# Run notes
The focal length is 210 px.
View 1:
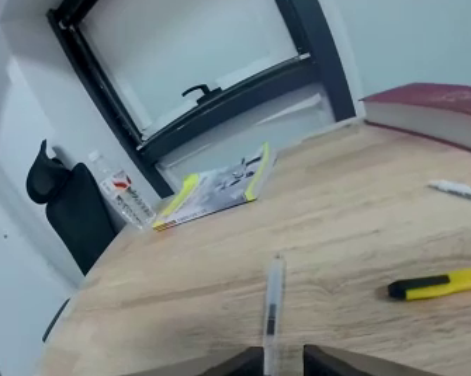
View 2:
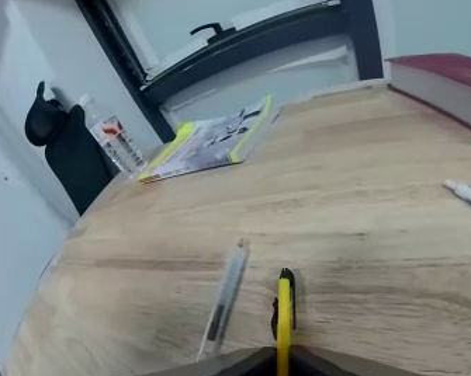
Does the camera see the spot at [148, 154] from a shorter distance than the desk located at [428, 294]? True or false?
false
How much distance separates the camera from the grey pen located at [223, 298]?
13.9 cm
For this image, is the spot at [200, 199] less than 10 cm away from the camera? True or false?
false
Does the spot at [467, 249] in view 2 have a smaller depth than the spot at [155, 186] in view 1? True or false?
true
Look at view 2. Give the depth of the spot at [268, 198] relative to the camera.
21.2 cm
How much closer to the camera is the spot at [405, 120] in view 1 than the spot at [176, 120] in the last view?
82.3 cm
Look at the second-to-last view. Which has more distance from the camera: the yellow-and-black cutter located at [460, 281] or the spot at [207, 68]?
the spot at [207, 68]
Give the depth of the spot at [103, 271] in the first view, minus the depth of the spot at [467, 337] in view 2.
43.1 cm
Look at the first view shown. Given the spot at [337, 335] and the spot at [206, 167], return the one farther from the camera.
the spot at [206, 167]
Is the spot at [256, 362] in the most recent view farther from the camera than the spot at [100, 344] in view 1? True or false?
false
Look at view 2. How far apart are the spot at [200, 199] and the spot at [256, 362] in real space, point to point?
22.0 cm
